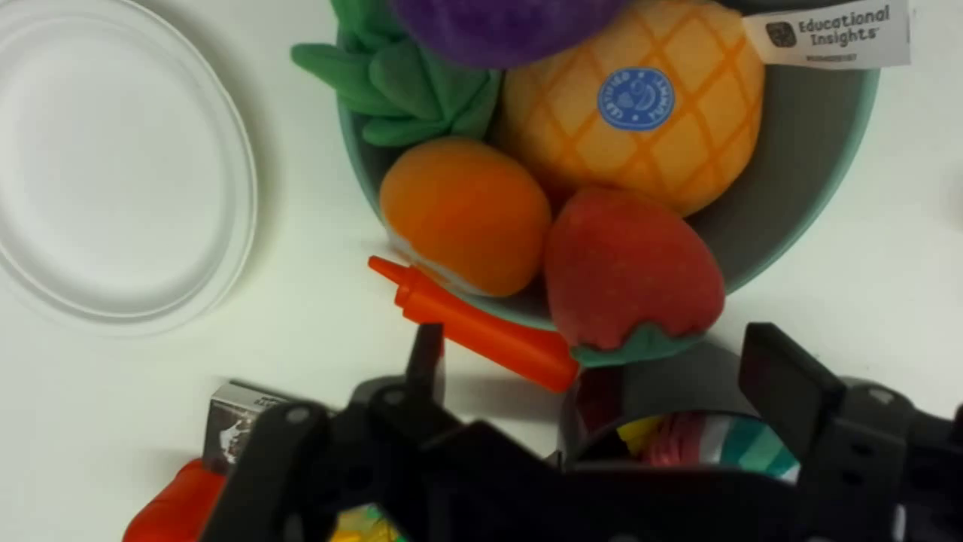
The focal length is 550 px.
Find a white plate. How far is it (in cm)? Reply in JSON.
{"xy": [129, 183], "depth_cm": 29.6}
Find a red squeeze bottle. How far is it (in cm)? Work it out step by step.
Position in the image: (527, 348)
Endpoints: (398, 289), (576, 372)
Apparent size = sqrt((576 - 398)^2 + (372 - 289)^2) = 196 px
True size ≈ 9.3 cm
Distance from the camera = focal length * true size / apparent size = 550 * 9.3 / 196 = 26.1 cm
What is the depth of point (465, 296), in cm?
19.3
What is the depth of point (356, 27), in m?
0.170
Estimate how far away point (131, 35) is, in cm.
26.8
